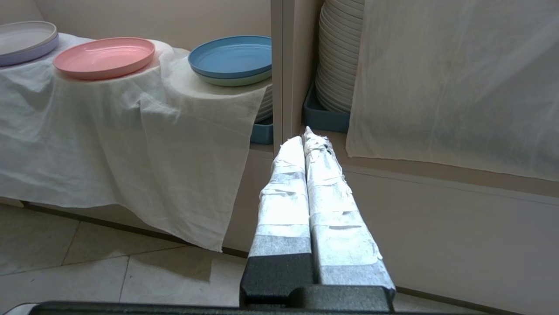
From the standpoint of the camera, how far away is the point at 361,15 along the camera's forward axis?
0.402 meters

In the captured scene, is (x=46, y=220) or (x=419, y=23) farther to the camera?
(x=46, y=220)

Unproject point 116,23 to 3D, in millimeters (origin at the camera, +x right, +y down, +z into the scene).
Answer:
(-469, -385, 783)

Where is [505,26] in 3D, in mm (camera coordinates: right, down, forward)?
(290, -174, 360)

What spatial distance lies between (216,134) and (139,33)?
0.513 metres

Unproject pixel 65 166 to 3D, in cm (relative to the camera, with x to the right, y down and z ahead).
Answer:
(-43.2, 1.3, 55.2)

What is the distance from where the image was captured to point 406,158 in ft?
1.520

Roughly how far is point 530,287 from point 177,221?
2.372 ft

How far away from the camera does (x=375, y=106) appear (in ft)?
1.522

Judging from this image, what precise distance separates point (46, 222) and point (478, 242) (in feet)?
3.792

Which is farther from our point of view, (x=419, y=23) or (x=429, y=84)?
(x=429, y=84)

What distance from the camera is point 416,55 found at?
40.4 centimetres

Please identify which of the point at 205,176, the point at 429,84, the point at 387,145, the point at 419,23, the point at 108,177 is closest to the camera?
the point at 419,23

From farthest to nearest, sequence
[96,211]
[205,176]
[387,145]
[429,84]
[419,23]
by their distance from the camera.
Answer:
1. [96,211]
2. [205,176]
3. [387,145]
4. [429,84]
5. [419,23]

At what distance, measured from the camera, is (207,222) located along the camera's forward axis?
59.0cm

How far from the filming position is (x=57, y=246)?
802mm

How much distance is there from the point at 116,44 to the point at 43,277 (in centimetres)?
64.1

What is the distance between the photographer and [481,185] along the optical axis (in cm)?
42.3

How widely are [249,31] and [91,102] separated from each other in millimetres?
395

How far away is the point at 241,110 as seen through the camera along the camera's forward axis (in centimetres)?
47.5

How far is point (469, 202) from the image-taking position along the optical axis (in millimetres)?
446

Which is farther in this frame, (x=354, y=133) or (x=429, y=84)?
(x=354, y=133)

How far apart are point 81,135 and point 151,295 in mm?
424
